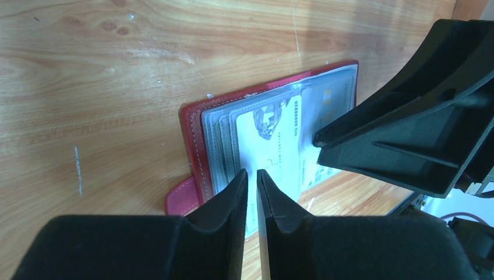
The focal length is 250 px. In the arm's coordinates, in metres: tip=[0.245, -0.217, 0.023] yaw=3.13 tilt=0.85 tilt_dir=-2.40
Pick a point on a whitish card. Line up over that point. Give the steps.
Whitish card: pixel (277, 140)
Going straight down, the gripper lands at: (232, 163)
Offset right in the picture ≈ 0.031 m
Offset up in the picture ≈ 0.012 m
Picture right, in the arm's axes = (cos(yaw), sin(yaw)) = (cos(3.13), sin(3.13)) = (-1.000, 0.012)
Picture up, in the arm's axes = (-sin(yaw), cos(yaw)) = (-0.012, -1.000)
Move = offset right * picture right + offset up * picture up = 0.031 * (-1.000, 0.012) + 0.012 * (-0.012, -1.000) = (-0.031, -0.012) m
New position = tip + move = (0.245, -0.217) + (-0.031, -0.012) = (0.214, -0.229) m
Distance to move = sqrt((-0.031)^2 + (-0.012)^2) = 0.033 m
Lined up to begin with (within 0.02 m)? 0.033 >= 0.02, so no
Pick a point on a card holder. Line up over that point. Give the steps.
Card holder: pixel (191, 134)
Going straight down, the gripper lands at: (232, 163)
Offset right in the picture ≈ -0.029 m
Offset up in the picture ≈ 0.027 m
Picture right, in the arm's axes = (cos(yaw), sin(yaw)) = (cos(3.13), sin(3.13)) = (-1.000, 0.012)
Picture up, in the arm's axes = (-sin(yaw), cos(yaw)) = (-0.012, -1.000)
Move = offset right * picture right + offset up * picture up = -0.029 * (-1.000, 0.012) + 0.027 * (-0.012, -1.000) = (0.029, -0.027) m
New position = tip + move = (0.245, -0.217) + (0.029, -0.027) = (0.274, -0.244) m
Distance to move = sqrt(0.029^2 + (-0.027)^2) = 0.040 m
Lined up to begin with (within 0.02 m)? 0.040 >= 0.02, so no
